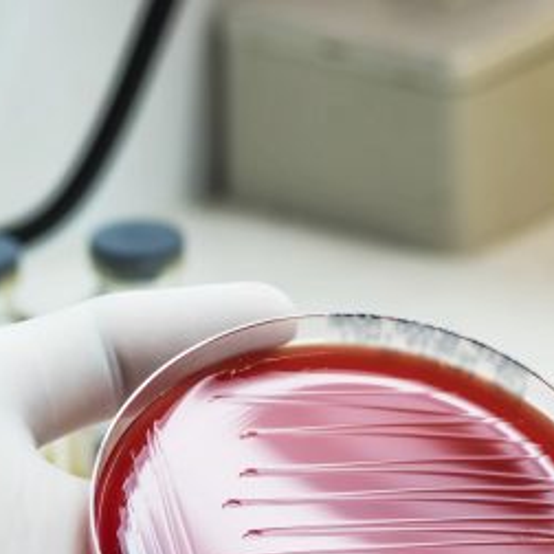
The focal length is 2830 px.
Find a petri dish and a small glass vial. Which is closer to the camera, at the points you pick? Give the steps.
Petri dish: pixel (359, 548), depth ~ 47.5 cm
Small glass vial: pixel (119, 273), depth ~ 60.3 cm
Comparison: 47.5 < 60.3
Closer to the camera: petri dish
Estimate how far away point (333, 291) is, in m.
0.68
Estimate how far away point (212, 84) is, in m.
0.72
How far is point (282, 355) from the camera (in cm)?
49.7
